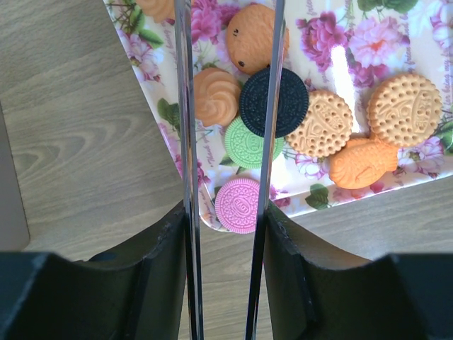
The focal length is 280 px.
From the middle of the image, which direction, left or right, should a sideways sweep go so that it reaches the border having never met the flowered tray located at (384, 38)? -> left
If this photo were flipped upside down, would the black cookie located at (293, 98) appear below the pink cookie located at (236, 198)? -> yes
If this image were a map with north pointing up, which of the pink cookie located at (236, 198) or the black cookie located at (293, 98) would lie further north? -> the black cookie
